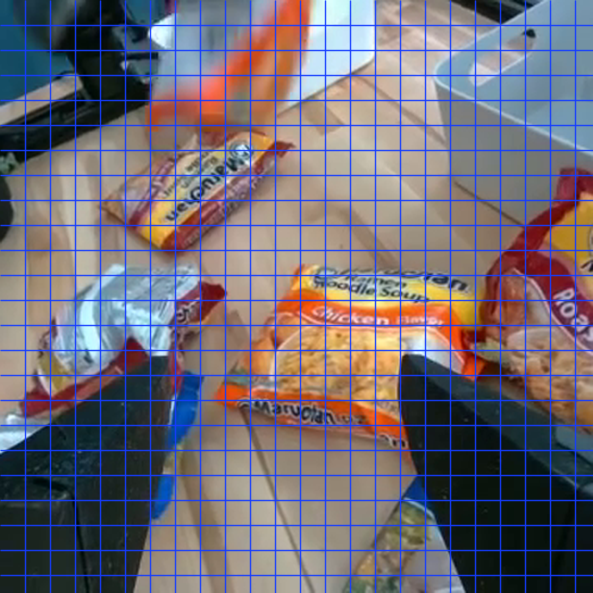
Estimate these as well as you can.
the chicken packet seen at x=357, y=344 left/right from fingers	Right by 4.4 cm
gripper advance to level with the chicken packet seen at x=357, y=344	14.4 cm
